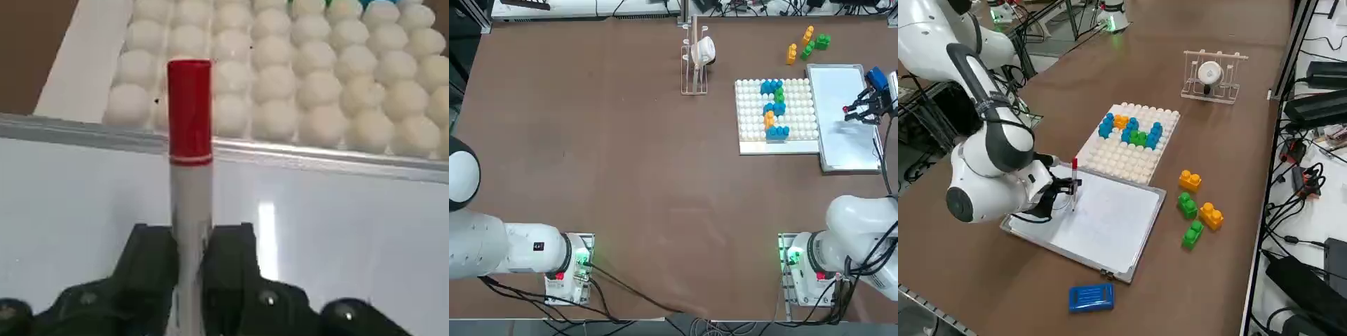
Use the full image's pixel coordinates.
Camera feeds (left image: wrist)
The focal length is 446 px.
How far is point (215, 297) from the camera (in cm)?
11.1
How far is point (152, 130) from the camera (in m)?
0.273
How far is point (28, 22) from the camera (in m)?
0.345
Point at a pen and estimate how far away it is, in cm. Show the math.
Pixel: (187, 172)
Edge pixels: (172, 219), (212, 218)
Size in pixels = √((212 - 172)² + (219 - 218)²) = 40 px
True size ≈ 1.2 cm
Depth = focal length · true size / size in pixels = 446 · 1.2 / 40 = 13.4 cm
